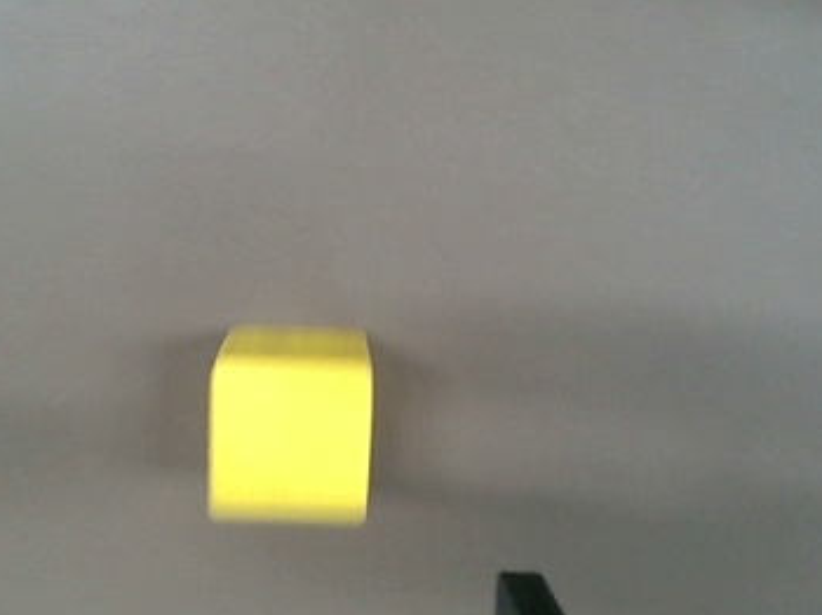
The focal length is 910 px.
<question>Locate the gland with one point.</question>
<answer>Not in frame.</answer>
